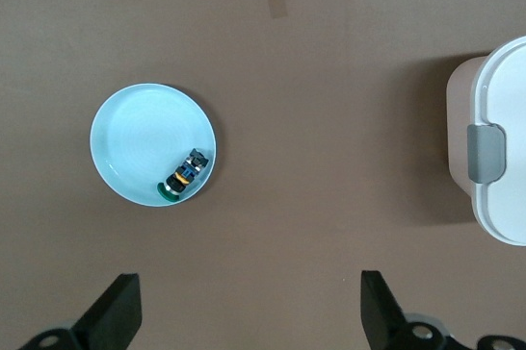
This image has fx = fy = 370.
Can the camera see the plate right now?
yes
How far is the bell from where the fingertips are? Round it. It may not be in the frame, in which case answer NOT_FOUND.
NOT_FOUND
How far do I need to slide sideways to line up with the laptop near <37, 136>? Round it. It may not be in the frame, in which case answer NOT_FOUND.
NOT_FOUND
